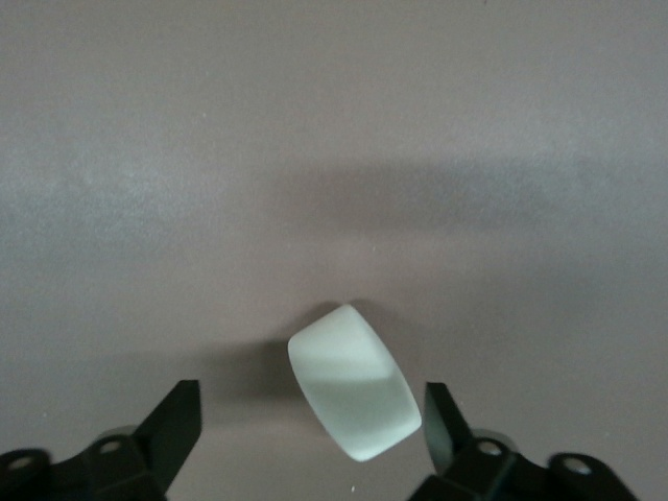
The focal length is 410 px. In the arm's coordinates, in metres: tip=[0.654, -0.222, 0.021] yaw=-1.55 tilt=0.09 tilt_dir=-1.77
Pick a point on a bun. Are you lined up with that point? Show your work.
Bun: pixel (352, 384)
Spot straight below the gripper: (311, 407)
Error right in the image: about 0.015 m
Error up in the image: about 0.015 m
Image right, in the arm's axes = (cos(yaw), sin(yaw)) = (cos(-1.55), sin(-1.55)) = (0.021, -1.000)
Image up, in the arm's axes = (-sin(yaw), cos(yaw)) = (1.000, 0.021)
Move = error right * image right + error up * image up = 0.015 * (0.021, -1.000) + 0.015 * (1.000, 0.021) = (0.015, -0.015) m
Target = tip + move = (0.654, -0.222) + (0.015, -0.015) = (0.669, -0.237) m
Distance to move = sqrt(0.015^2 + (-0.015)^2) = 0.021 m
Lined up (within 0.02 m)? 0.021 >= 0.02, so no
